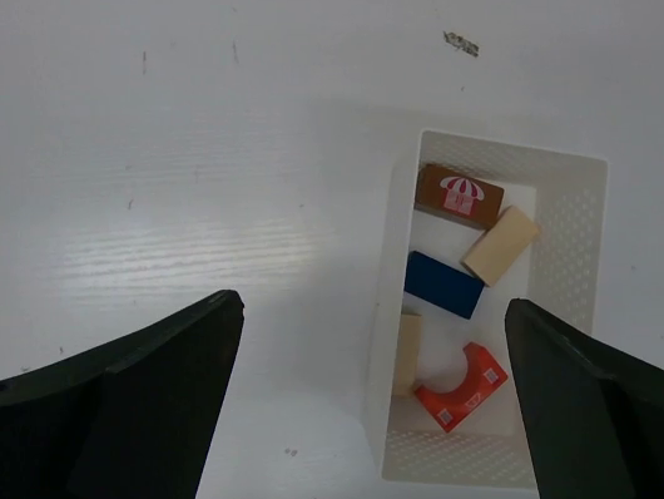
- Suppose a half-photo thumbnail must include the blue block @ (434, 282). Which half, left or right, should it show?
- Right.
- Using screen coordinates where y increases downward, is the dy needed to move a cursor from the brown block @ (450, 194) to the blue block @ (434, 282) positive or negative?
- Positive.
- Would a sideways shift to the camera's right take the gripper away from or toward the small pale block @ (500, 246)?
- Toward.
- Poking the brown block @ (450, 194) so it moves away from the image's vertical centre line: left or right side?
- Left.
